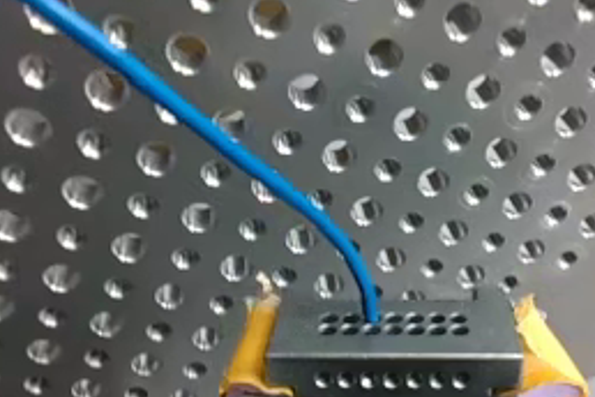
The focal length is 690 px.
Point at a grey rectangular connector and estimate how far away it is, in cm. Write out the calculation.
Position in the image: (439, 351)
Endpoints: (267, 352), (516, 344)
Size in the image = sqrt((516 - 267)**2 + (352 - 344)**2) = 249 px
Physical size ~ 4.0 cm
Depth = focal length * physical size / size in the image = 690 * 4.0 / 249 = 11.1 cm
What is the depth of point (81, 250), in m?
0.181
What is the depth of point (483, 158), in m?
0.191
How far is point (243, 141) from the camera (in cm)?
17.2
